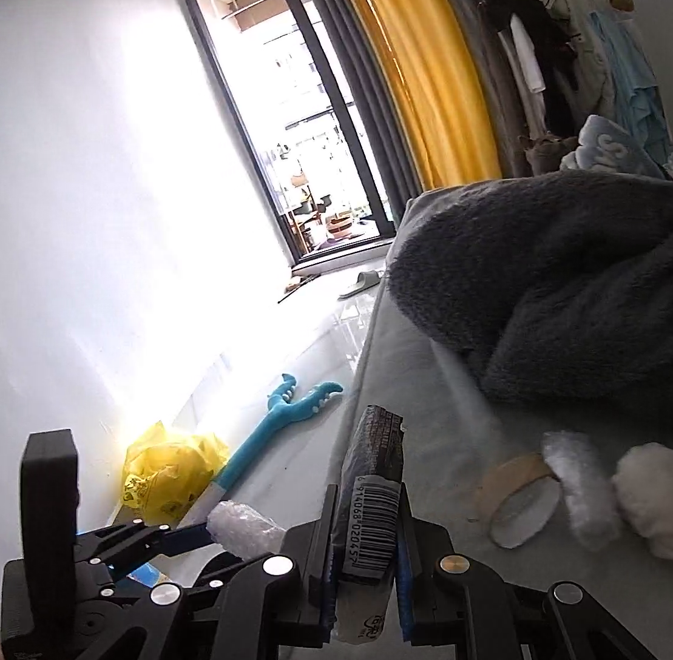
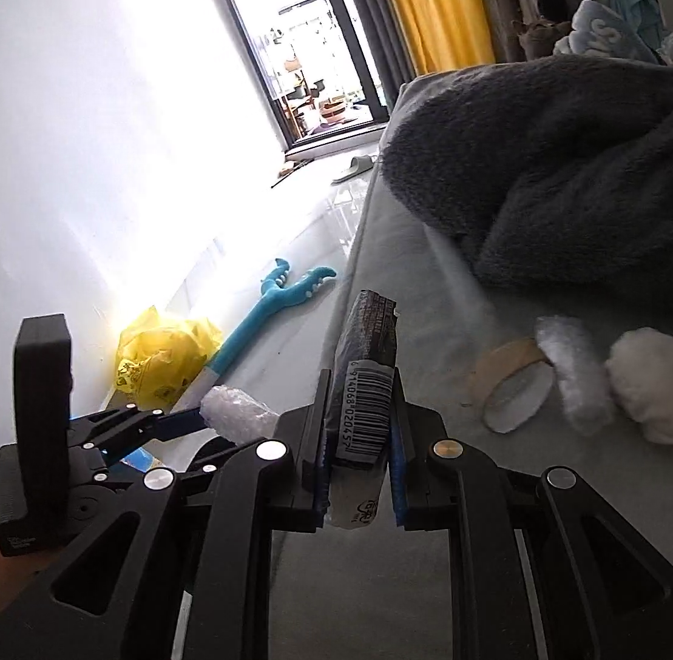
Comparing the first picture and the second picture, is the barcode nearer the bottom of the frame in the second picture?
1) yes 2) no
2) no
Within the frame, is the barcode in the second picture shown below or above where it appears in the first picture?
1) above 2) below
1) above
